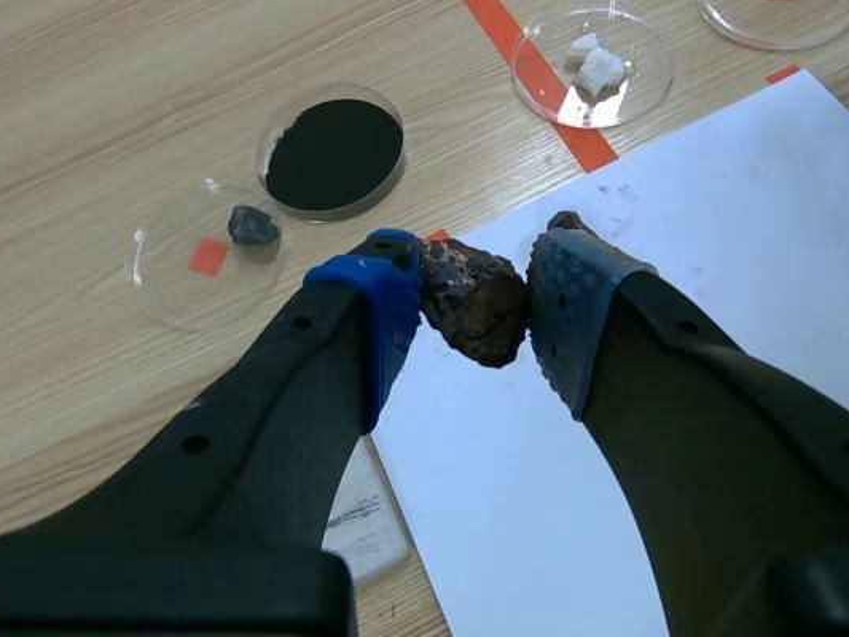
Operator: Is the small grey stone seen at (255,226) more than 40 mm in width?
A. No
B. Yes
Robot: A. No
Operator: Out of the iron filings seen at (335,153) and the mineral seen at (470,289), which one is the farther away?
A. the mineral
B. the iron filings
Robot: B. the iron filings
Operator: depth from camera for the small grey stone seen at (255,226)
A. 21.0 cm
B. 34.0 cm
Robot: B. 34.0 cm
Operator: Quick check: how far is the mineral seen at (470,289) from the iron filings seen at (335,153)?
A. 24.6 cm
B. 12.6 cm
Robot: A. 24.6 cm
